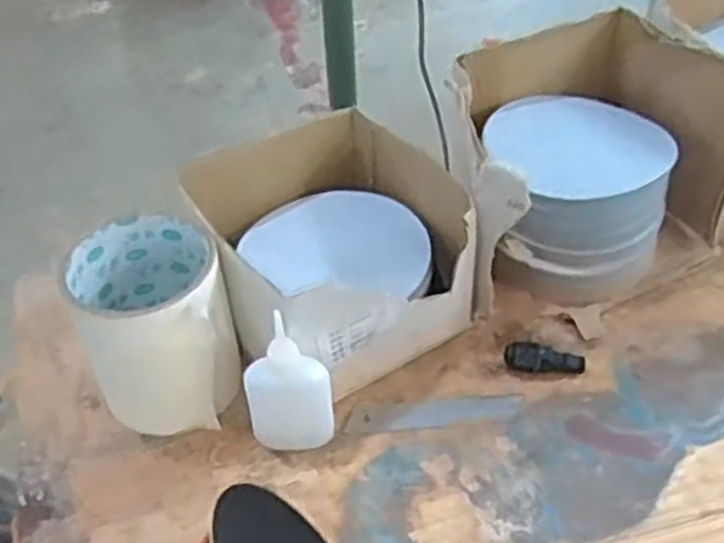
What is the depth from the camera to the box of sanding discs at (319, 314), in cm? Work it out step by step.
Edge pixels: (300, 125), (392, 371)
True span across the view ≈ 16.4 cm
Span in the image = √((392 - 300)² + (371 - 125)²) = 263 px
Focal length ≈ 830 px
Depth = focal length · true span / span in the image = 830 · 16.4 / 263 = 51.8 cm
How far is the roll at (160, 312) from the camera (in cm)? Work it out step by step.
Edge pixels: (154, 214), (154, 436)
True span across the view ≈ 12.9 cm
Span in the image = 436 - 214 = 222 px
Depth = focal length · true span / span in the image = 830 · 12.9 / 222 = 48.2 cm
